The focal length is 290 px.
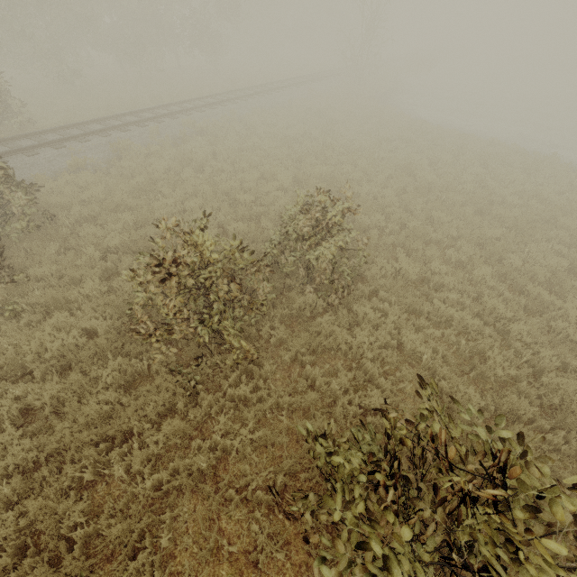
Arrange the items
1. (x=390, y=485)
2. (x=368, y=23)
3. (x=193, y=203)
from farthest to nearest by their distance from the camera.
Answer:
1. (x=368, y=23)
2. (x=193, y=203)
3. (x=390, y=485)

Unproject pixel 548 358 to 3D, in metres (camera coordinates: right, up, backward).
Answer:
(5.10, -1.37, -5.66)

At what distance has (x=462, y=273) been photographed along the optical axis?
7301 millimetres

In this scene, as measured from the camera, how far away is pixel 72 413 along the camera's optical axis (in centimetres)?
449

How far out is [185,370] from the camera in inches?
202

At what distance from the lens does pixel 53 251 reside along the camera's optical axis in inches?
295

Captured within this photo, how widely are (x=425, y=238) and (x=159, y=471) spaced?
8555 millimetres

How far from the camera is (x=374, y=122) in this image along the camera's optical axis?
18.0 metres

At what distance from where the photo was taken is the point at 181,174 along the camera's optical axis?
1073 cm

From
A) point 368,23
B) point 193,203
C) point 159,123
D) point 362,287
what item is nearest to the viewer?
point 362,287

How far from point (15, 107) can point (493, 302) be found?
19.9 m

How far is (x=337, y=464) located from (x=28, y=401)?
515cm

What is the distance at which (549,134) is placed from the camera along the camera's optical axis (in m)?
19.8

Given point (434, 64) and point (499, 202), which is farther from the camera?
point (434, 64)

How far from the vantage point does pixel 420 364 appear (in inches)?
233

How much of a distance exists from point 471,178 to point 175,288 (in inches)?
505

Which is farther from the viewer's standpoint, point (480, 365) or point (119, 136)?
point (119, 136)

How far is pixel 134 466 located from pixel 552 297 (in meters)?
9.15

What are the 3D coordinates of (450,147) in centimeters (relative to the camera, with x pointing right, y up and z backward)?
(806, 703, -1438)

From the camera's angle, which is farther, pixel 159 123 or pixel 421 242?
pixel 159 123
